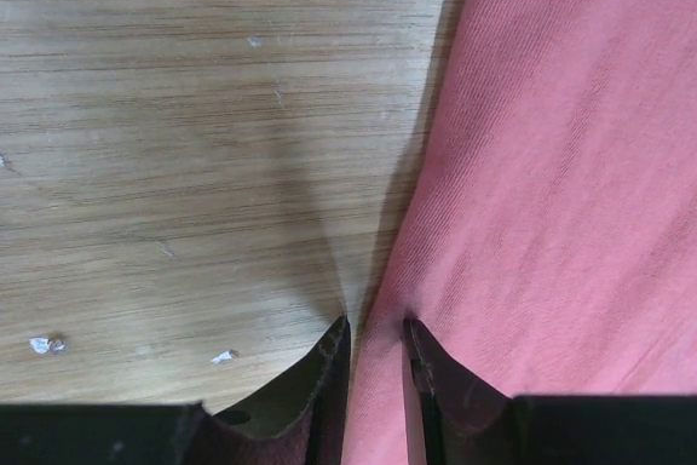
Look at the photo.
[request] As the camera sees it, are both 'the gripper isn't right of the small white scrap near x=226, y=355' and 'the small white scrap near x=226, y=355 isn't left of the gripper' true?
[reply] no
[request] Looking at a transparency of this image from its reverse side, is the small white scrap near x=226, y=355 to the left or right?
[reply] right
